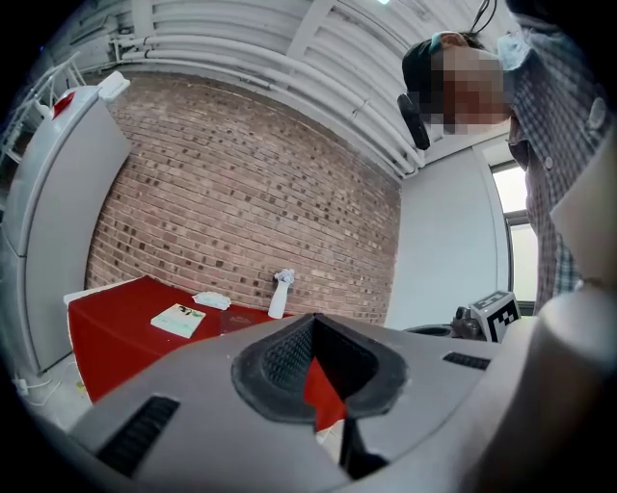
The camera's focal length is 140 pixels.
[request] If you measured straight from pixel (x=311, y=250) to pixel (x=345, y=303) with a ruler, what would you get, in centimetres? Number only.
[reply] 57.1
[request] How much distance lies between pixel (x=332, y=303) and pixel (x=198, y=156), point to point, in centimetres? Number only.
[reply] 151.7
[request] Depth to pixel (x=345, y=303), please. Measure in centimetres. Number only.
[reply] 121.1
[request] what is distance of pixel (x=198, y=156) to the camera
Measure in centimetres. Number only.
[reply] 77.3
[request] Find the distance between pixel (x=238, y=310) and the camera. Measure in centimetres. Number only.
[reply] 75.9
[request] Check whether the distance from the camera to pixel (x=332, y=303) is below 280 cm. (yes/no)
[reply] Yes
